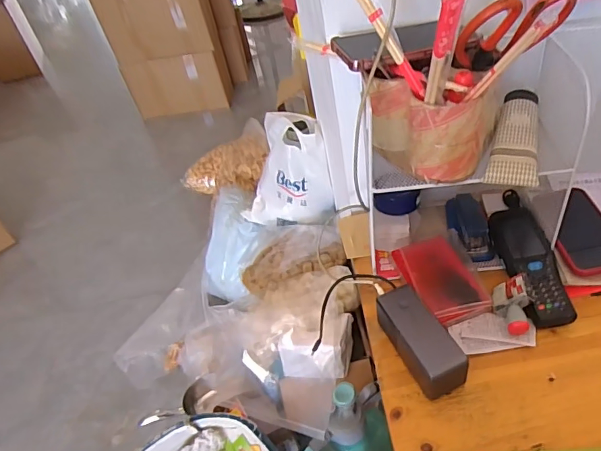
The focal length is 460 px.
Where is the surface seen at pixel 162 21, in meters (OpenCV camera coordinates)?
(-0.483, -0.735, 1.866)

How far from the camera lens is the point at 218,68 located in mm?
2009

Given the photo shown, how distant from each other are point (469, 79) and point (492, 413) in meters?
0.35

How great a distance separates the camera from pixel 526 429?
42.7cm

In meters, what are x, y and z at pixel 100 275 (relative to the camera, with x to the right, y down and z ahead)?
(-0.585, 0.161, 1.462)

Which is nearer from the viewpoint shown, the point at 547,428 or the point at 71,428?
the point at 547,428

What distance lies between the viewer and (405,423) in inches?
18.15

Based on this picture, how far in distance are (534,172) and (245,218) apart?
78.8 cm

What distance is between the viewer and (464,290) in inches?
22.04

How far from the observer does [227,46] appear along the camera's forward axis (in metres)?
2.10

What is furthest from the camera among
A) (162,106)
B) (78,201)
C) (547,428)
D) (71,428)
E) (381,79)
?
(162,106)

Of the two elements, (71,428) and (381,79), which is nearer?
(381,79)

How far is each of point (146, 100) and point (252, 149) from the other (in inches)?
34.23

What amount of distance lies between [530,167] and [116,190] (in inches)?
63.00

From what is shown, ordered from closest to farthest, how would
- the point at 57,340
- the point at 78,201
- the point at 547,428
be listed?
the point at 547,428 → the point at 57,340 → the point at 78,201

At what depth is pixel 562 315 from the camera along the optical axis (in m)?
0.49

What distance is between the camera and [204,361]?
3.604 ft

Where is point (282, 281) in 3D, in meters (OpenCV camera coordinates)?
(-0.031, 0.121, 0.960)

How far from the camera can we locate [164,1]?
1.81 meters

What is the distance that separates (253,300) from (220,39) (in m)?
1.43

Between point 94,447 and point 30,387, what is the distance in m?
0.26

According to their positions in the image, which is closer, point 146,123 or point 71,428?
point 71,428

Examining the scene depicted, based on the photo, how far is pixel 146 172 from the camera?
6.305 ft
